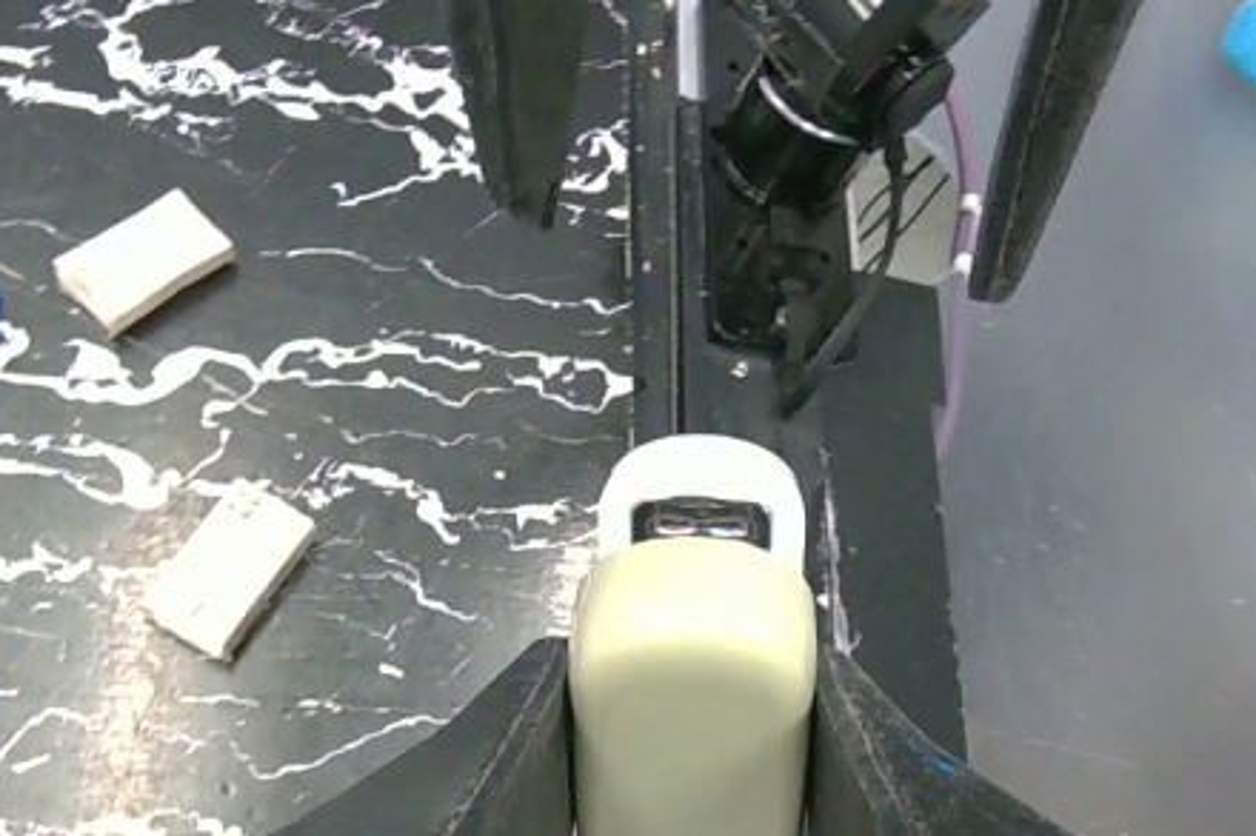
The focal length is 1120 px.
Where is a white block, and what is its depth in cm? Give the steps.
Pixel: (149, 255)
Edges: (80, 301), (208, 219)
Size in pixels = √((208 - 80)² + (301 - 219)²) = 152 px
True size ≈ 5.4 cm
Depth = focal length · true size / size in pixels = 1120 · 5.4 / 152 = 39.8 cm
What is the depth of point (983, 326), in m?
0.543
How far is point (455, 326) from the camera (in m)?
0.451
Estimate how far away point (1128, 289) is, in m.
0.583
